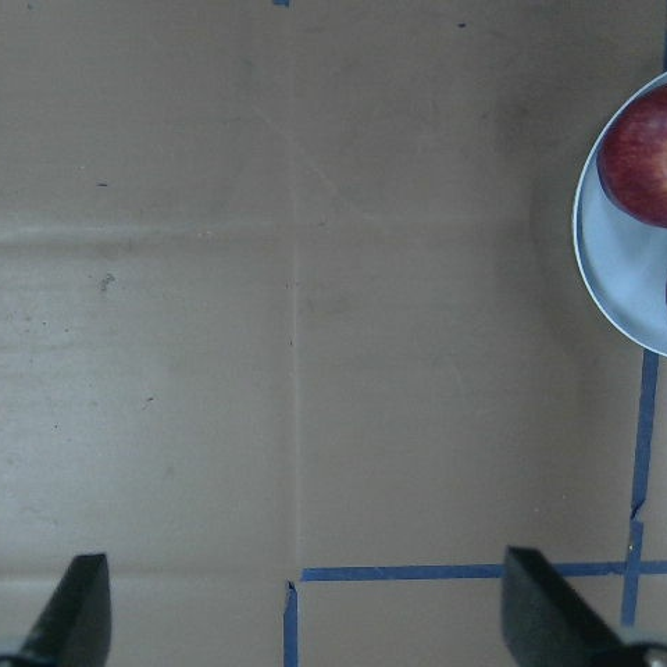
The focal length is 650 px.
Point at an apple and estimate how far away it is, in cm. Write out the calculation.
Position in the image: (648, 149)
Edge pixels: (646, 93), (646, 223)
Size in the image = 223 - 93 = 130 px
Actual size ~ 6.9 cm
Distance from the camera = focal length * actual size / size in the image = 650 * 6.9 / 130 = 34.5 cm
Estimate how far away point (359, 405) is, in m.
0.428
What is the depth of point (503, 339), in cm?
41.9
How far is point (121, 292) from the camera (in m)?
0.418
